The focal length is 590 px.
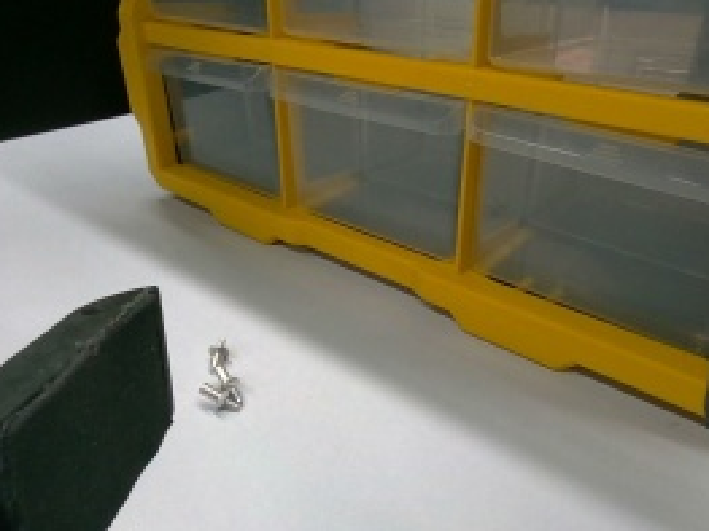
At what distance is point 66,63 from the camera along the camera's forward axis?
1036 mm

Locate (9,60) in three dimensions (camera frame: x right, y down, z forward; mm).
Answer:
(-559, -333, 984)

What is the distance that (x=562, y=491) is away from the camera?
7.66 inches

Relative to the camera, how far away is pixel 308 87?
0.290 metres

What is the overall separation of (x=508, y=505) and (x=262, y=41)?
247 millimetres

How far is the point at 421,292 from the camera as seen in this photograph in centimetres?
28.8

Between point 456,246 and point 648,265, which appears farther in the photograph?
point 456,246

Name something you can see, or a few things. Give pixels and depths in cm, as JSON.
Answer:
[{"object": "screws", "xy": [225, 384], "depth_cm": 24.6}, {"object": "organiser", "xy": [572, 176], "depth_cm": 22.7}]

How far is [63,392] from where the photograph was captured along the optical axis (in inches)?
2.73

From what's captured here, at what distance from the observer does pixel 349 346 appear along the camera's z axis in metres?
0.270

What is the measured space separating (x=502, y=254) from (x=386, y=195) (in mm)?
70

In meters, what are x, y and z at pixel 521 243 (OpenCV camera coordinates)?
(0.074, -0.009, 0.255)

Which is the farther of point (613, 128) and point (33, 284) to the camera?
point (33, 284)

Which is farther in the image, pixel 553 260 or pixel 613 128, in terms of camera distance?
pixel 553 260

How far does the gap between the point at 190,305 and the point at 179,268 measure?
1.65 inches

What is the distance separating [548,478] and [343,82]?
0.632 ft

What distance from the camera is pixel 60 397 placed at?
0.069 metres

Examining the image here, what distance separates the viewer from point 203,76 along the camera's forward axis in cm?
34.2
